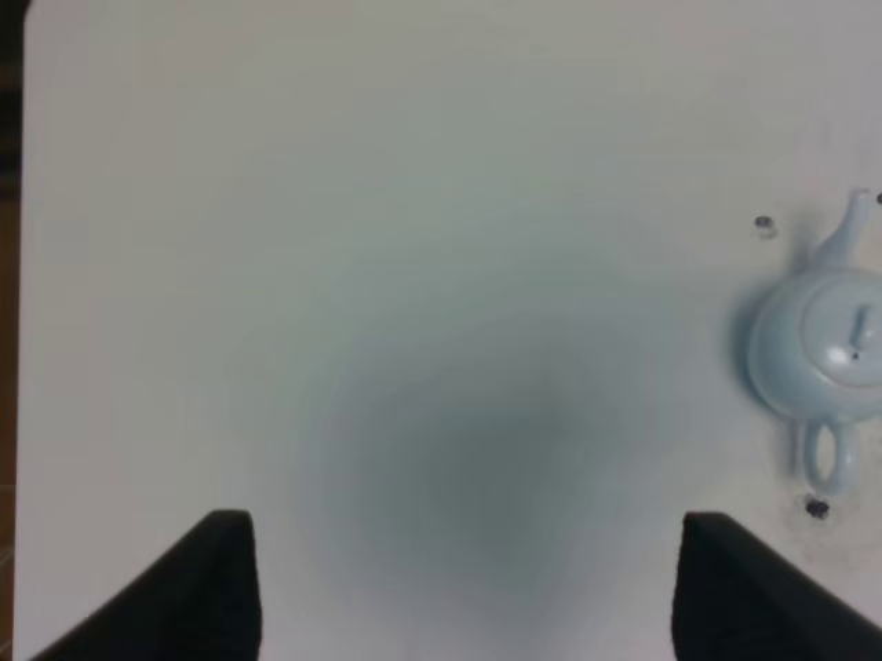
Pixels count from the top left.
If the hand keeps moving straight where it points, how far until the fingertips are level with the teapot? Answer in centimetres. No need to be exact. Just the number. 23
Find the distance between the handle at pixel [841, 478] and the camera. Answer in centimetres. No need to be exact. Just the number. 42
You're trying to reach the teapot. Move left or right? right
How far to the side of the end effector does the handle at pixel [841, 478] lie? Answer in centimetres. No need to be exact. 19 right
